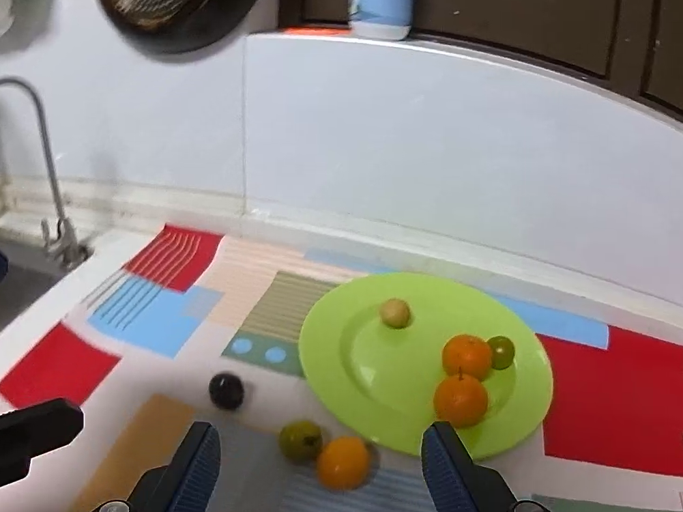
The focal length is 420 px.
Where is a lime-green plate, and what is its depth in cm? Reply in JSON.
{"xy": [376, 375], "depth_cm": 33.5}
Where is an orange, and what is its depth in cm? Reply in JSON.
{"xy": [342, 464], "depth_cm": 24.6}
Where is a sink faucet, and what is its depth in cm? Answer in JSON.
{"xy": [66, 248], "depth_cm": 45.9}
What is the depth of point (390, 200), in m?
0.41
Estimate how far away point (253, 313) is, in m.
0.39
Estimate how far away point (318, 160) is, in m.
0.41
